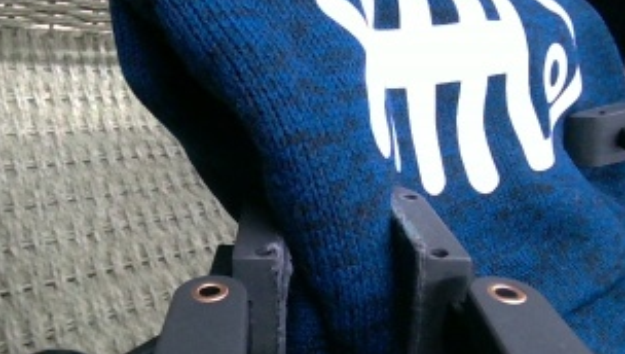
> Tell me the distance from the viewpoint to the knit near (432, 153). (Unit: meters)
0.125 meters
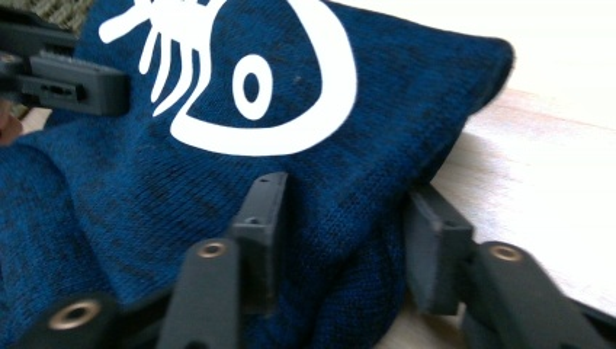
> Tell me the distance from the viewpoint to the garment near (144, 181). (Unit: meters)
0.105 meters
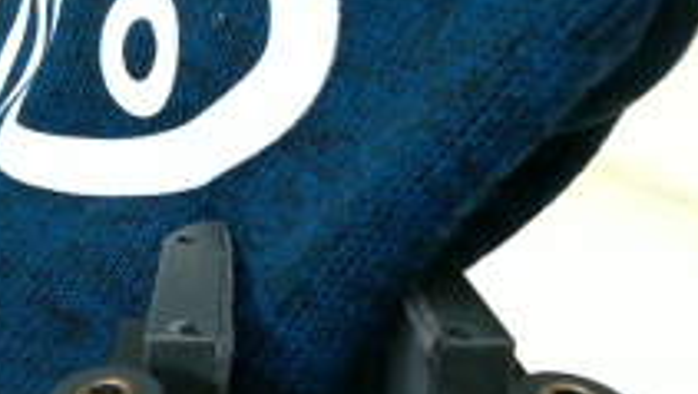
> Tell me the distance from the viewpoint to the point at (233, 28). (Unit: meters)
0.097 meters
